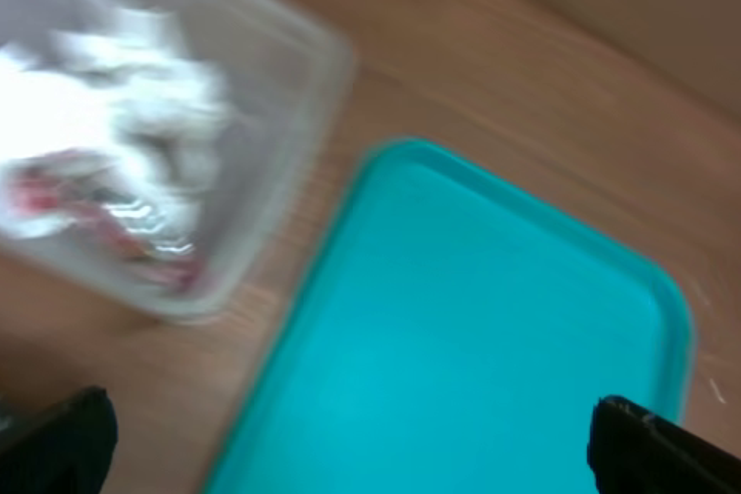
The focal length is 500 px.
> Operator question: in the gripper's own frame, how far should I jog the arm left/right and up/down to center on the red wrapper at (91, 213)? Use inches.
You'd move 6.1 in to the left and 1.7 in down.
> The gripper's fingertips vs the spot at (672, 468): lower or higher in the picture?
The gripper's fingertips are higher in the picture.
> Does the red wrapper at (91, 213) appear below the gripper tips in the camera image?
No.
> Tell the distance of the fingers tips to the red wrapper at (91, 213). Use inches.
About 10.0 in from the red wrapper at (91, 213).
